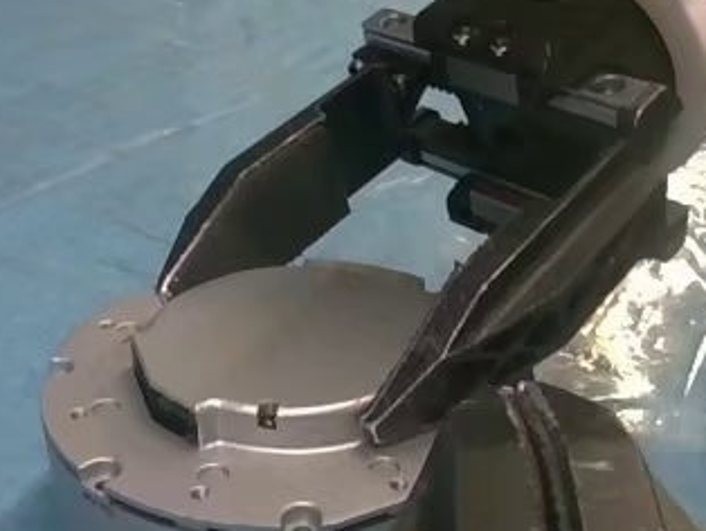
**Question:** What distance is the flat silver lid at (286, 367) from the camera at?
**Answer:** 15.3 cm

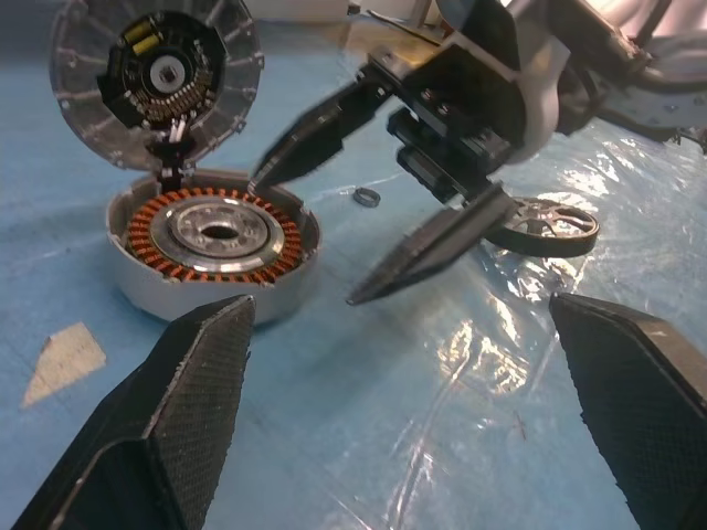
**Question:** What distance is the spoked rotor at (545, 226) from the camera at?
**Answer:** 29.9 cm

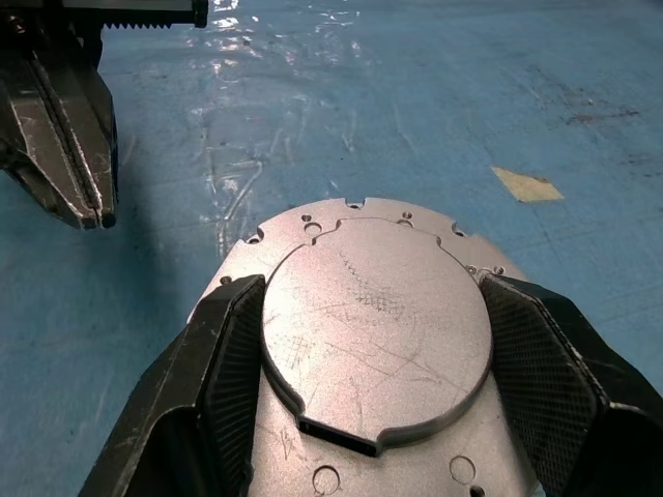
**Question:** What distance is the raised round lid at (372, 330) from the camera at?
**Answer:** 9.2 cm

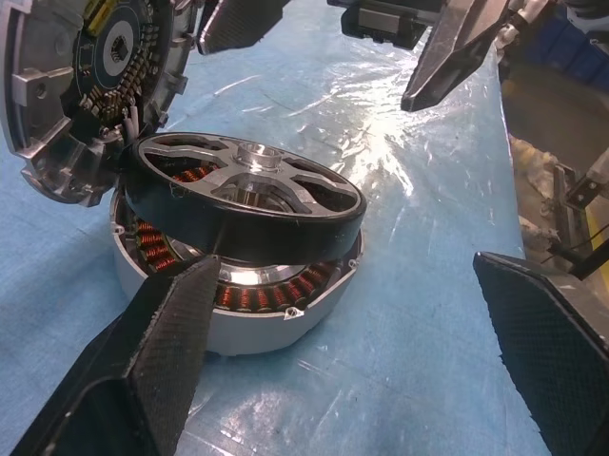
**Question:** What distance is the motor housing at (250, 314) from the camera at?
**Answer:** 10.5 cm

